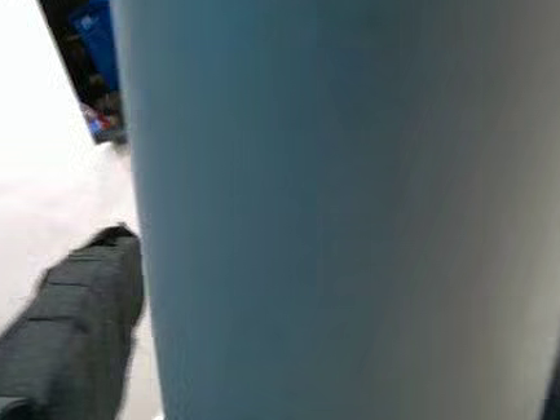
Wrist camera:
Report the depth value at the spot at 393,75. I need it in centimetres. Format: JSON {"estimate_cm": 4.7}
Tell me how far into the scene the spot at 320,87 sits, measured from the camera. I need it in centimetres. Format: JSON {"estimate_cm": 4.7}
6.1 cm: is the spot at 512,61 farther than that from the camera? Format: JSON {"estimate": false}
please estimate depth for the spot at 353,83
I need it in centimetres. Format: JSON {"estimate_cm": 4.7}
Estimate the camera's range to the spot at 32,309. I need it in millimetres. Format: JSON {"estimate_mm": 73}
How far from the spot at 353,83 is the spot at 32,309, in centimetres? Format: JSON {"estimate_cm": 5.6}
